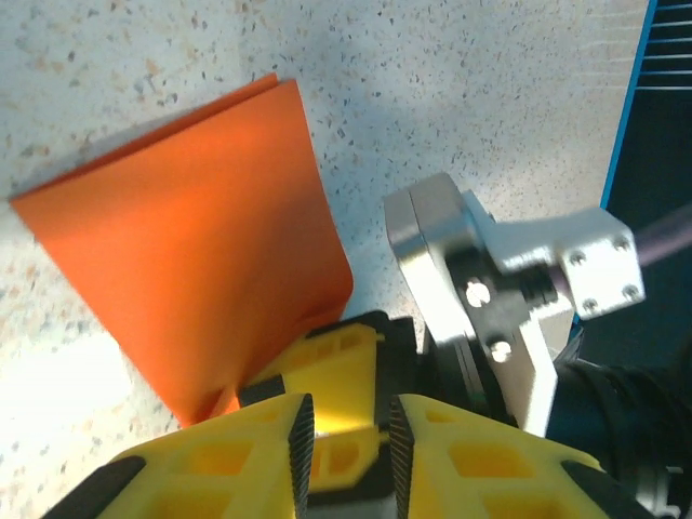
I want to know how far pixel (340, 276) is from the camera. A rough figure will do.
203 mm
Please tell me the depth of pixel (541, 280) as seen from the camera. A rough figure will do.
107 mm
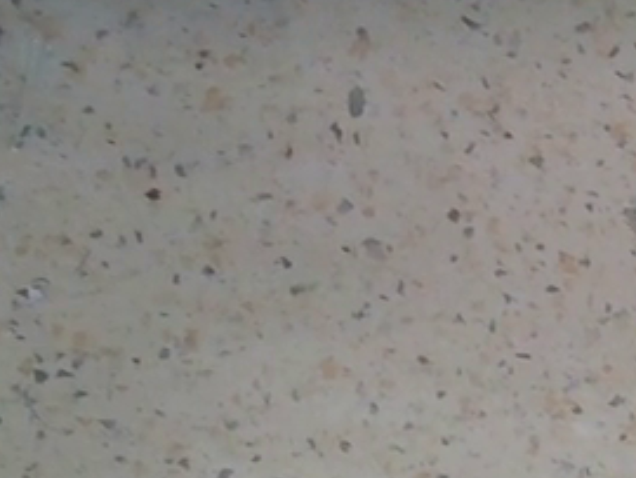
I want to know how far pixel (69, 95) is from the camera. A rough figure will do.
170 mm
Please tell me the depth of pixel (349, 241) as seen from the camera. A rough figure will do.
179 mm
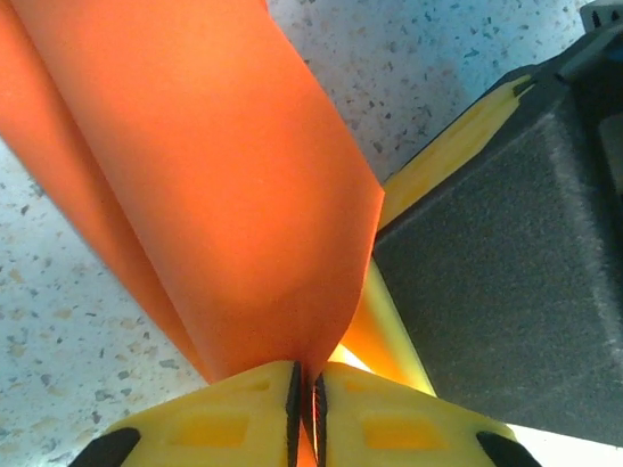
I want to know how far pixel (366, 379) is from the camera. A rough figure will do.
79 mm
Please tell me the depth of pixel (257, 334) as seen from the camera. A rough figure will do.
90 mm
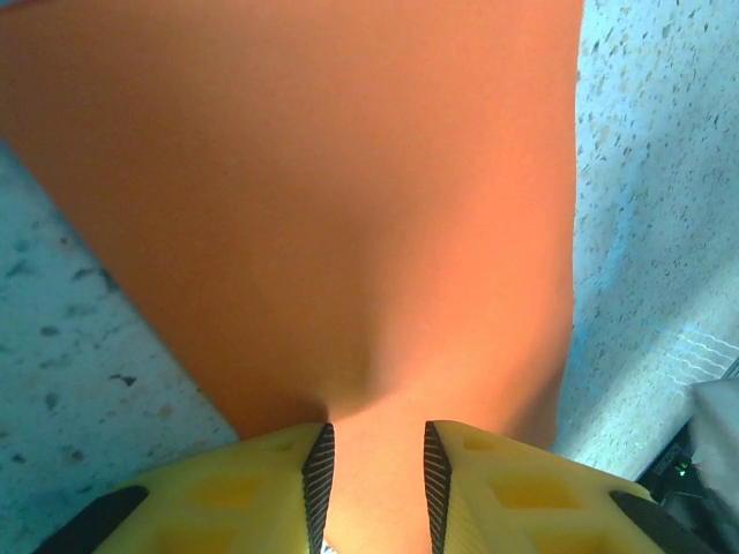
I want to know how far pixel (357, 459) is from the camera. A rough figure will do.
103 mm
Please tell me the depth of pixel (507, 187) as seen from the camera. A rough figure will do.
103 mm
